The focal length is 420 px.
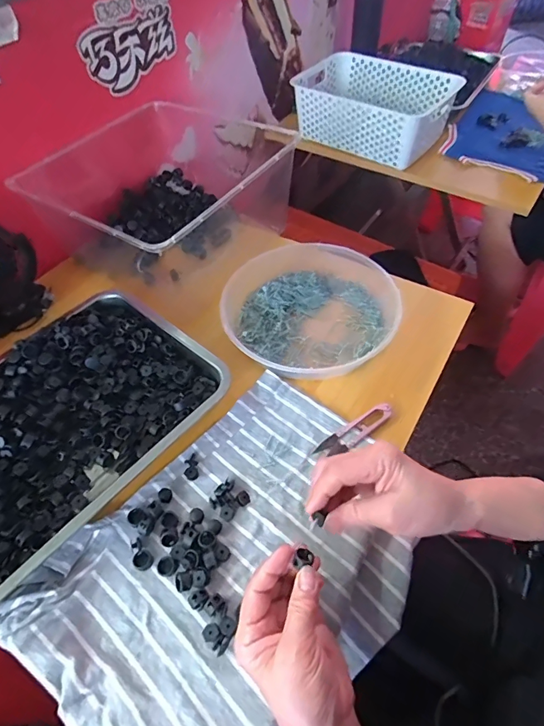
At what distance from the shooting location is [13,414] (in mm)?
450

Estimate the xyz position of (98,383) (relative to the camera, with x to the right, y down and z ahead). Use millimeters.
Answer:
(-208, 24, 504)

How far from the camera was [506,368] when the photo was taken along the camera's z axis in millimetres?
1106

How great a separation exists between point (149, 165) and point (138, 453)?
1.812 feet

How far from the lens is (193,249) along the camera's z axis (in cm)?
64.6

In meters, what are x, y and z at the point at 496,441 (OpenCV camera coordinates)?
(0.543, 0.191, 1.014)

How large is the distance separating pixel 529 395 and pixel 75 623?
1112 mm

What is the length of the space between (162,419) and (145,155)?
0.51 m

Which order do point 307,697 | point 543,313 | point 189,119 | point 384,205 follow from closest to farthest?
point 307,697 < point 189,119 < point 543,313 < point 384,205

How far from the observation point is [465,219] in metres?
1.29

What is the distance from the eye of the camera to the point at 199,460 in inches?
17.91

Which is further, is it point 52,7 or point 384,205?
point 384,205

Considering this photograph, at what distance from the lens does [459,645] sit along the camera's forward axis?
40.0 centimetres

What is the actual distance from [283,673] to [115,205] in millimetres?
744

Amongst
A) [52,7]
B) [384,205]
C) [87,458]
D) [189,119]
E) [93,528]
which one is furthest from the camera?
[384,205]

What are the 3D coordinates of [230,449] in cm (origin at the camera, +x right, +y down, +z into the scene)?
(-4.6, 9.5, 46.1)

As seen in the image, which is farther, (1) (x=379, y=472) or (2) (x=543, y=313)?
(2) (x=543, y=313)

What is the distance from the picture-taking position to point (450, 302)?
1.916ft

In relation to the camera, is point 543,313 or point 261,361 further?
point 543,313

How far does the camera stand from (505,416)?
1.04m

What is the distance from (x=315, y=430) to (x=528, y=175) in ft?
2.36

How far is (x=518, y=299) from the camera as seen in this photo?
3.911ft

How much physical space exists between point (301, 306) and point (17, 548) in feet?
1.38
